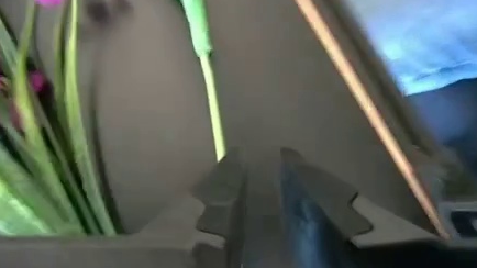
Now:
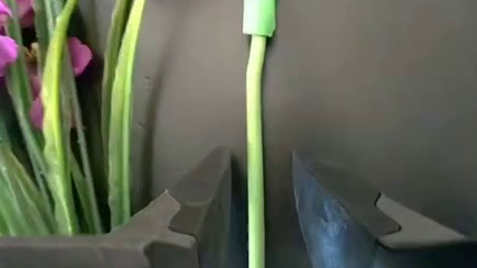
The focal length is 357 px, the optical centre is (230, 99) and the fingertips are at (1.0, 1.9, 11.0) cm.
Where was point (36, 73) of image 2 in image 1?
[8, 96]
